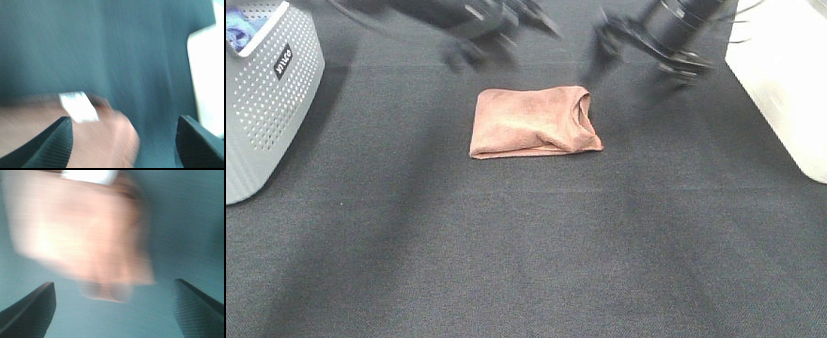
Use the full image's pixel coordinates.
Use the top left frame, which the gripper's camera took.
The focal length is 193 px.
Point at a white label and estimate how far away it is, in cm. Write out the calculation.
Position in the image: (78, 106)
Opposite edges: (68, 92), (87, 121)
Apparent size = √((87 - 68)² + (121 - 92)²) = 35 px
Real size ≈ 4.5 cm
Distance = focal length × real size / apparent size = 193 × 4.5 / 35 = 24.8 cm
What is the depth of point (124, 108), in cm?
29.7
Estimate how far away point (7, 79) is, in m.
0.20
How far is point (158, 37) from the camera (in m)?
0.40
